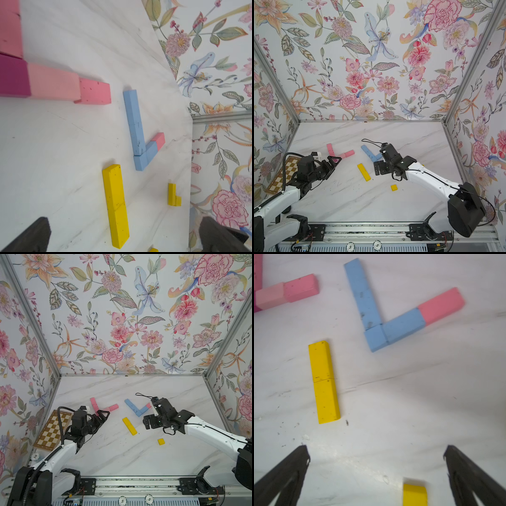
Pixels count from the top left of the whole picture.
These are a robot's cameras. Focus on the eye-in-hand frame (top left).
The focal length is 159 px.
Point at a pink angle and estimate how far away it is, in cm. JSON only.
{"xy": [38, 80], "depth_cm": 15.1}
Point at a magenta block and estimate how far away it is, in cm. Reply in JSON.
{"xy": [4, 75], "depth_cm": 12.8}
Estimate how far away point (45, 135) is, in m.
0.170
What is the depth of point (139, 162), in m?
0.317
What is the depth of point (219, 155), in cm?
79.3
